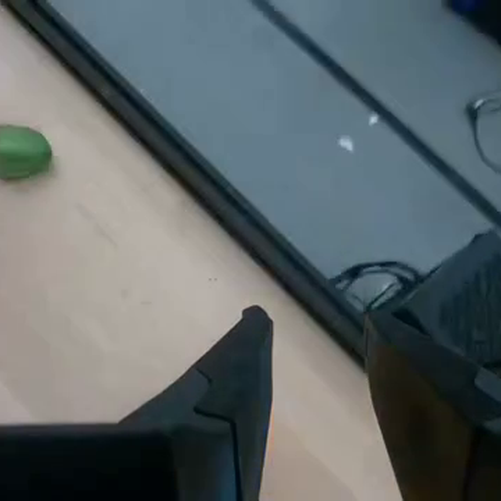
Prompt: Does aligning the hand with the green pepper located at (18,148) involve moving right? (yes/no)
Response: No

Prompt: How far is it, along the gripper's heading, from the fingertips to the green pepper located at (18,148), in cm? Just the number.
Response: 18.0

